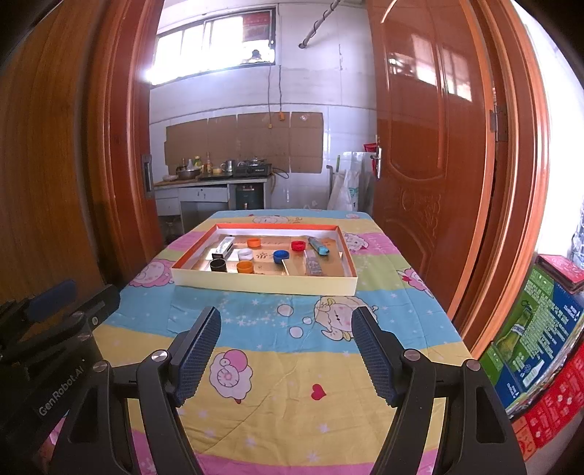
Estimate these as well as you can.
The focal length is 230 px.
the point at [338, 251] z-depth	453mm
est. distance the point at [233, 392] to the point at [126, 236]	365mm
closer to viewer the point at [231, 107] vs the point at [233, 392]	The point at [233, 392]
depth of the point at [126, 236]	365mm
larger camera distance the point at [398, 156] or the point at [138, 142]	The point at [398, 156]
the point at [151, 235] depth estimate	442mm
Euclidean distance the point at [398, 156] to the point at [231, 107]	1922mm
